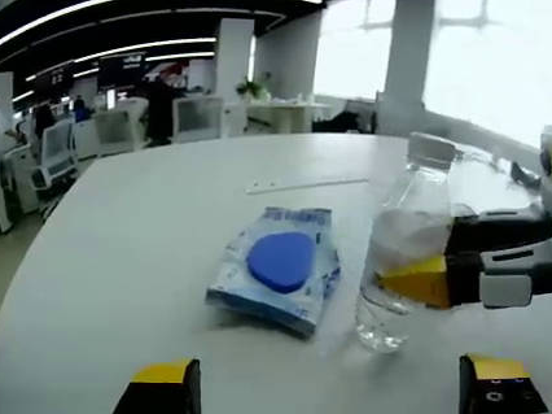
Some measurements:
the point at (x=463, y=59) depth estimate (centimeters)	199.8
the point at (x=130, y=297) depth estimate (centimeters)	26.3
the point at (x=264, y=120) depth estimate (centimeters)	487.3
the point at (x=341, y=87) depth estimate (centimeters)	390.6
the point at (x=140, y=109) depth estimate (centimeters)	211.7
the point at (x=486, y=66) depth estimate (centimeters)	178.0
